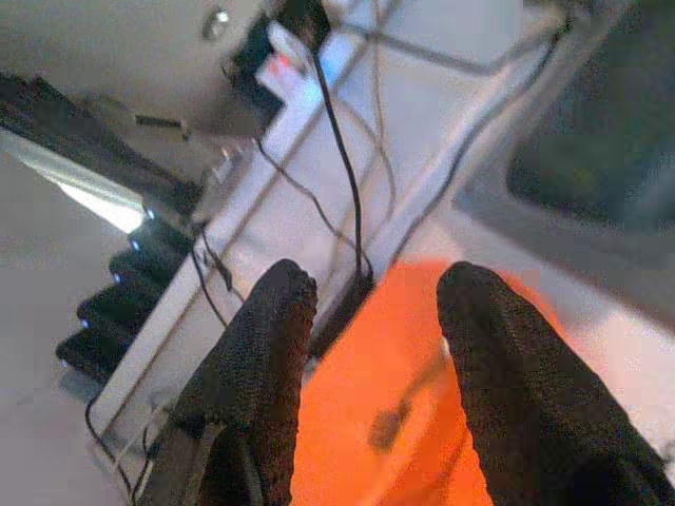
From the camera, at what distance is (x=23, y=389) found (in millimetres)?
684

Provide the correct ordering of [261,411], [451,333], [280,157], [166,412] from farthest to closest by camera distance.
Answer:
[166,412]
[280,157]
[451,333]
[261,411]

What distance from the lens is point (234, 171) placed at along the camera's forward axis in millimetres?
535

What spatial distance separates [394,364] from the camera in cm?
32.2

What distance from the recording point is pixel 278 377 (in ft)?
0.23

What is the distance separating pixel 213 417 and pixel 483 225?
385 mm

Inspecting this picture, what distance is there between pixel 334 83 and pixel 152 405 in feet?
1.87

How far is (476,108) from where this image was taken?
21.70 inches

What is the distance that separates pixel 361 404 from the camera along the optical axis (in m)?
0.32

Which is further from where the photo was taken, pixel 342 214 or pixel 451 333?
pixel 342 214

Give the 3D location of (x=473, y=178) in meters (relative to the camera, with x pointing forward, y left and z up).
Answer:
(0.501, -0.156, 0.090)

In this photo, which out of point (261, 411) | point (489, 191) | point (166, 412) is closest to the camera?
point (261, 411)

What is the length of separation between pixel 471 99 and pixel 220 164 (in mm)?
335

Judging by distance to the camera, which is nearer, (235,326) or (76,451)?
(235,326)

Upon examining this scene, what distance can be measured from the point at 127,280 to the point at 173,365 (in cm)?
15.2

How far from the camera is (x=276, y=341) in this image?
0.242 feet

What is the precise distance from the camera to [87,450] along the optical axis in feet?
2.22

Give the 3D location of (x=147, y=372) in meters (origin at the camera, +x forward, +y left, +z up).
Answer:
(0.669, 0.307, -0.186)

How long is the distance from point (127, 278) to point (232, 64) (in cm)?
36.5

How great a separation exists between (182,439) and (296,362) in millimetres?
28

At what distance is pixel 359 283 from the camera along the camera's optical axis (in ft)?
1.86

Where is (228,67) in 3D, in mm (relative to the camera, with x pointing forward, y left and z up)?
(598, 160, 265)

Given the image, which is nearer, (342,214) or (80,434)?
(342,214)
